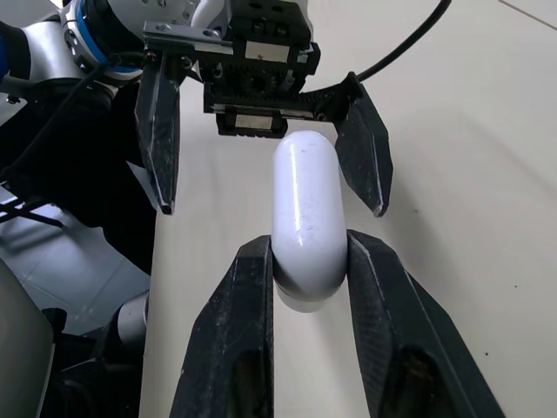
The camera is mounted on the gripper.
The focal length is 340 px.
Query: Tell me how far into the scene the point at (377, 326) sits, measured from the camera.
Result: Approximately 6.6 centimeters.
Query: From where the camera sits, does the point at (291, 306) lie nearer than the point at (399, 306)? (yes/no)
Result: No.
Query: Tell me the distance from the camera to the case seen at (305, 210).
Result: Approximately 9.0 centimeters.
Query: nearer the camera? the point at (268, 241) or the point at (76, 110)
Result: The point at (268, 241).
